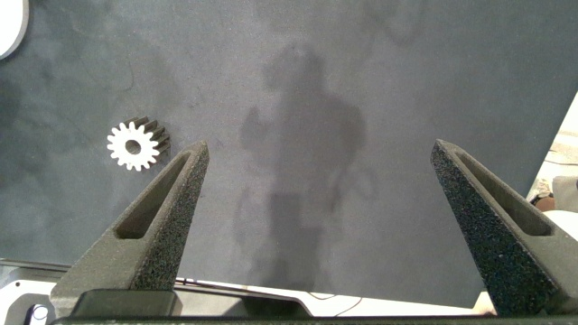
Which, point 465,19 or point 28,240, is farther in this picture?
point 28,240

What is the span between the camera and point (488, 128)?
312 mm

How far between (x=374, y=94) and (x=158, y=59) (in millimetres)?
218

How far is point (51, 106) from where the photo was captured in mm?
301

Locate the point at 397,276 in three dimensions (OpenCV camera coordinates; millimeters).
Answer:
(136, 148, 379)

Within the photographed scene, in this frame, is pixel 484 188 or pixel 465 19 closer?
pixel 484 188

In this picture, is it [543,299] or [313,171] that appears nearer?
[543,299]

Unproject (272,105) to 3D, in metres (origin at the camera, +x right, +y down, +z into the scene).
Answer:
(-0.021, -0.060, 0.303)

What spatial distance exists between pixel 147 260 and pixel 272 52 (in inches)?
9.89

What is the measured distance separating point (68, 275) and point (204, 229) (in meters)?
0.295

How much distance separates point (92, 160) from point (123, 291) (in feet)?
1.045

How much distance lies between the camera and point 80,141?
0.314 metres

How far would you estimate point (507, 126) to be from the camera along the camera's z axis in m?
0.311

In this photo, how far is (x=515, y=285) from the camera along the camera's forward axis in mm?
77

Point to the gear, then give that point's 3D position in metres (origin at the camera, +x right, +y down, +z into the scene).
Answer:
[135, 143], at (-0.160, -0.019, 0.297)

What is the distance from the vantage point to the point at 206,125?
12.16 inches

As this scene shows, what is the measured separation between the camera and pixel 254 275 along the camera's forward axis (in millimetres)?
376

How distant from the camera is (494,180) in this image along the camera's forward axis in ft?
0.320
